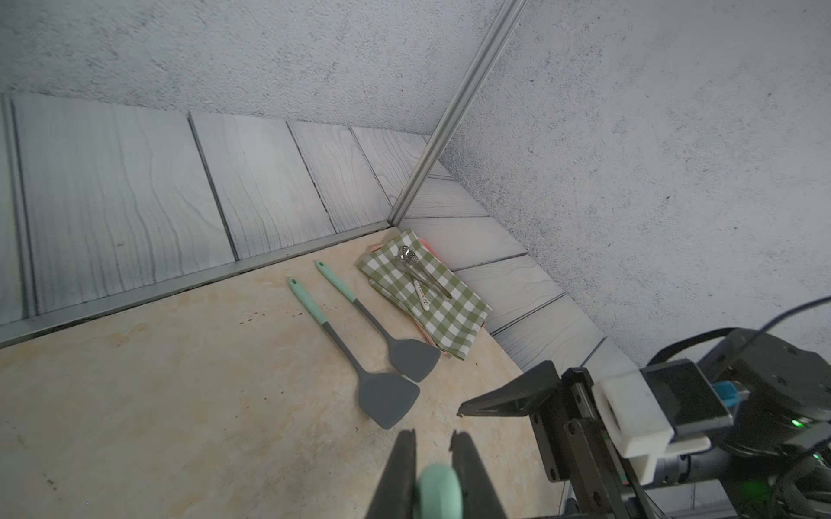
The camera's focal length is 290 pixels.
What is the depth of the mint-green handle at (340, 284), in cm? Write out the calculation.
Real size ≈ 11.2 cm
Edge pixels: (316, 260), (355, 300)
Size in the image = √((355 − 316)² + (300 − 260)²) = 56 px
Depth = focal length × real size ÷ size in the image = 290 × 11.2 ÷ 56 = 58.0 cm
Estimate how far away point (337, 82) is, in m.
0.440
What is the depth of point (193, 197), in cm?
38.3
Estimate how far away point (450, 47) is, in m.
0.550
